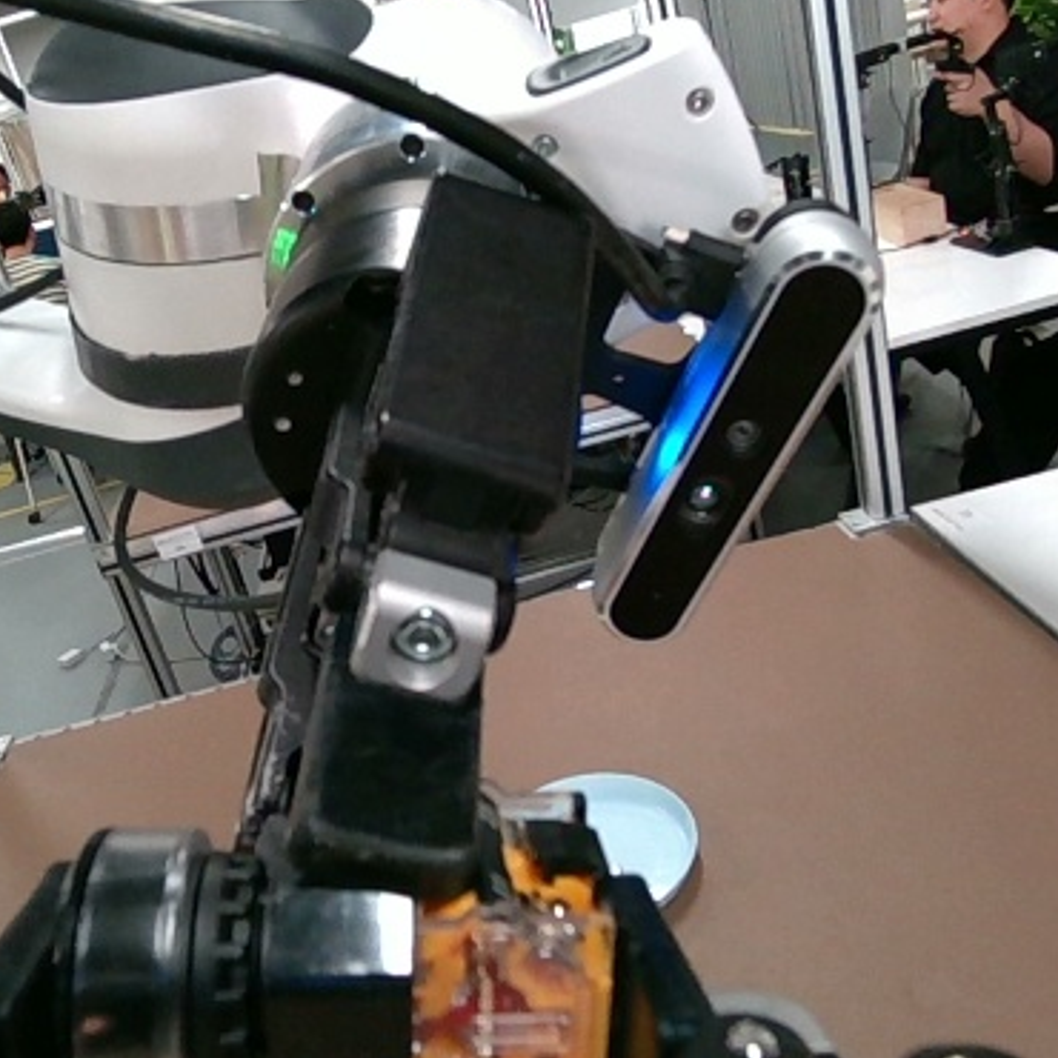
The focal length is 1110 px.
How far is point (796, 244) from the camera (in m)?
0.213
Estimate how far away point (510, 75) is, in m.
0.245
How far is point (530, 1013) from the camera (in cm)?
13.0
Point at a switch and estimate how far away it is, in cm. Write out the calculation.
Location: (484, 1010)
Opposite edges: (416, 995), (610, 995)
Apparent size = 610 - 416 = 194 px
Real size ≈ 2.3 cm
Depth = focal length * real size / apparent size = 1110 * 2.3 / 194 = 13.2 cm
